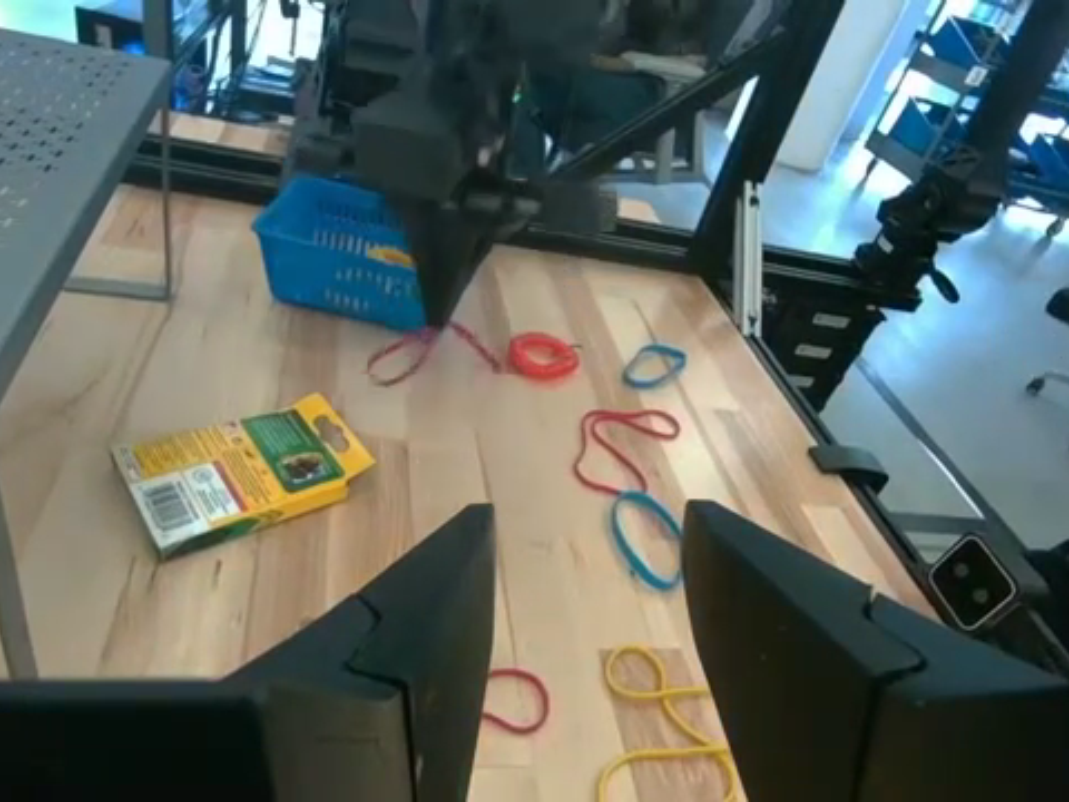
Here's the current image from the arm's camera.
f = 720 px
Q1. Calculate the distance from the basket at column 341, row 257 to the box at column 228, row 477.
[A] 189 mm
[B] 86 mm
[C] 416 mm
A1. [A]

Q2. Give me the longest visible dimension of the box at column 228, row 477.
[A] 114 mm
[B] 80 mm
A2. [A]

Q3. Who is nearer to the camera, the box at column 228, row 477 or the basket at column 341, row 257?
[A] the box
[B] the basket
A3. [A]

